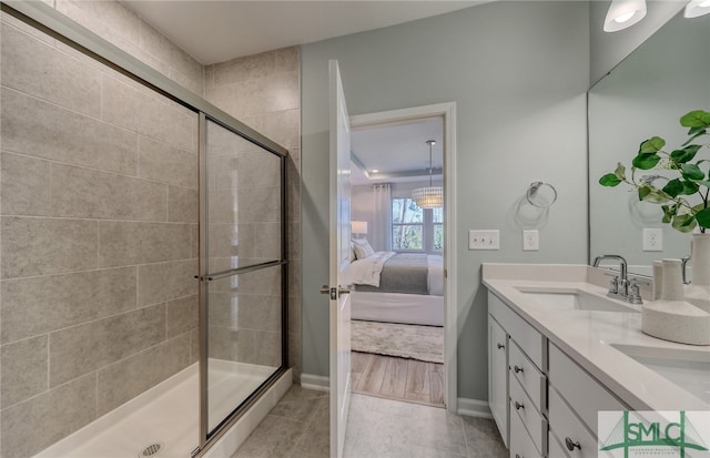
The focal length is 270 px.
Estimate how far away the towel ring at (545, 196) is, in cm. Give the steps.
Opposite edges: (525, 195), (558, 194)
Actual span ≈ 20.7 cm
Apparent span = √((558 − 525)² + (195 − 194)²) = 33 px
Distance = focal length × actual span / apparent span = 270 × 20.7 / 33 = 169.4 cm
